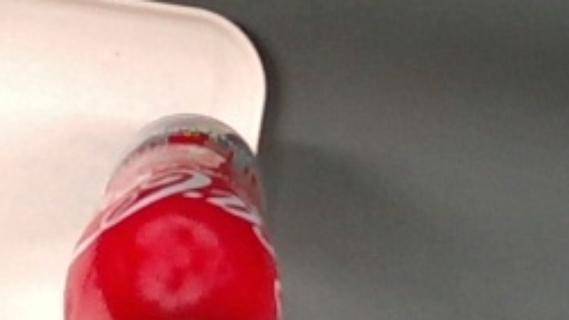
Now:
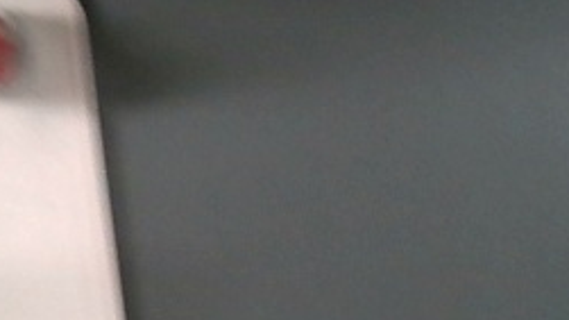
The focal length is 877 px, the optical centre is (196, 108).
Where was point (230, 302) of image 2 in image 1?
out of view
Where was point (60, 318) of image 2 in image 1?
out of view
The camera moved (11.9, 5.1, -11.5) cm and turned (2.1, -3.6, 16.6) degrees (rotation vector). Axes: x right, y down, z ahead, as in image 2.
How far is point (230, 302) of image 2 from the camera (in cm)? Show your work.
Same point in image 1: out of view, so can't triangulate
Estimated depth: about 49.5 cm
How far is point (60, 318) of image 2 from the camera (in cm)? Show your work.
Same point in image 1: out of view, so can't triangulate
Estimated depth: about 50.4 cm
